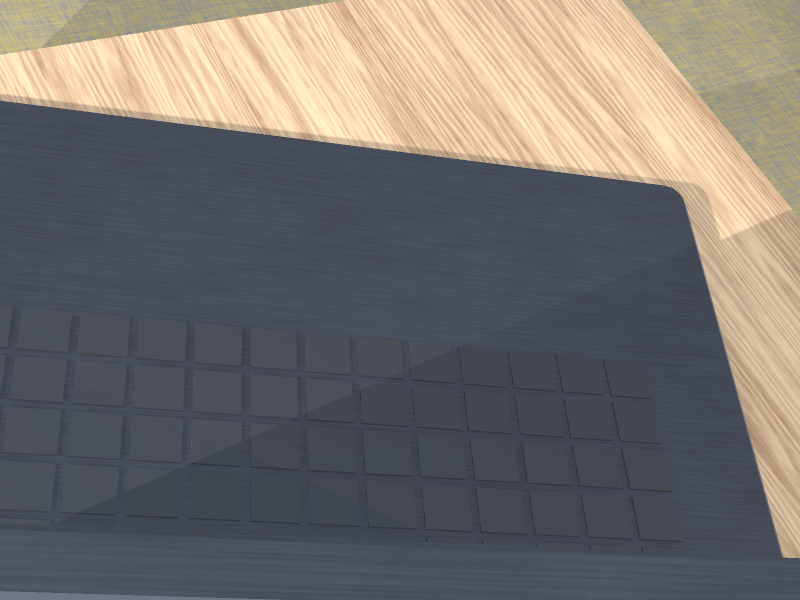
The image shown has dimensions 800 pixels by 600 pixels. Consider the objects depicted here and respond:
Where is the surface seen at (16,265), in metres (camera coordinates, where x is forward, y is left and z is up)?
(0.407, 0.130, 0.012)

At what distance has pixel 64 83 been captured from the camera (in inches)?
18.78

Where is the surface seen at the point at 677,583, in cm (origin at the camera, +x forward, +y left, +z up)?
(16.2, -3.8, -3.8)

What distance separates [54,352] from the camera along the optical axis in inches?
15.39

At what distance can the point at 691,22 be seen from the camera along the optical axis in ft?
6.995

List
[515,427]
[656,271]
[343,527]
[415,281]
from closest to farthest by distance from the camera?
1. [343,527]
2. [515,427]
3. [415,281]
4. [656,271]

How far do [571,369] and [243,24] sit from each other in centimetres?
21.3

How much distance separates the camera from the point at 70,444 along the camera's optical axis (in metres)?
0.372

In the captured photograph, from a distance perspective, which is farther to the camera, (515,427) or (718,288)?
(718,288)

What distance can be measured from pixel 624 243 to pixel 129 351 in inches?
8.13

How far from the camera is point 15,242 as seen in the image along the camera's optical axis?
41.2cm

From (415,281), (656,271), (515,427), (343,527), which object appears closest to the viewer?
(343,527)

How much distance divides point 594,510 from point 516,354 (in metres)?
0.065

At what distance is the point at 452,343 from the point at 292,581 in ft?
0.950

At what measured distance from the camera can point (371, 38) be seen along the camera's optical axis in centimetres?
54.0

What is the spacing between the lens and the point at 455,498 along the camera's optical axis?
0.397 m

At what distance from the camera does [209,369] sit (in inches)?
15.84

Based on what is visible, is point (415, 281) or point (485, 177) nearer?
point (415, 281)

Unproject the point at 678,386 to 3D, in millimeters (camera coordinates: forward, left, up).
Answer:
(451, -105, -33)

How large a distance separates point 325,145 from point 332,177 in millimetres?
17

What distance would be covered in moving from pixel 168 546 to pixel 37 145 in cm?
32.4

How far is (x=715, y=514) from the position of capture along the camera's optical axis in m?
0.421
